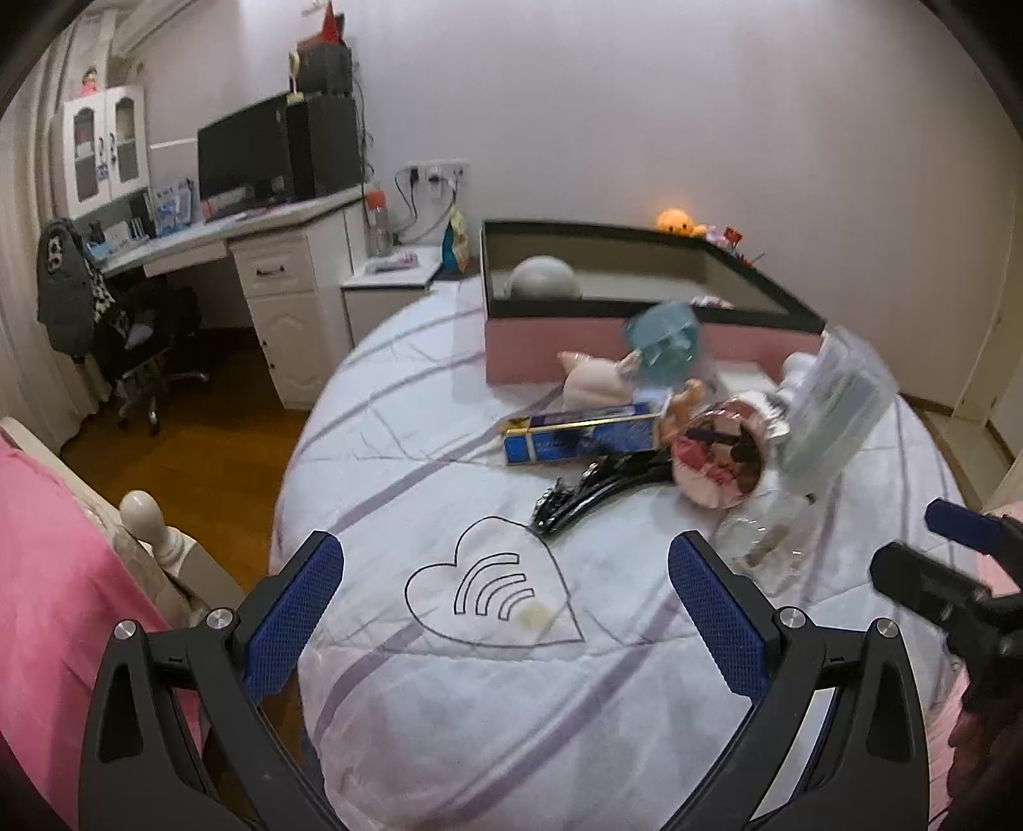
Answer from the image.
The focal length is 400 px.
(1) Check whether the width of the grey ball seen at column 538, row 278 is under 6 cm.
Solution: yep
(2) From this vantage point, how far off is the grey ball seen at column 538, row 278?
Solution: 23.5 cm
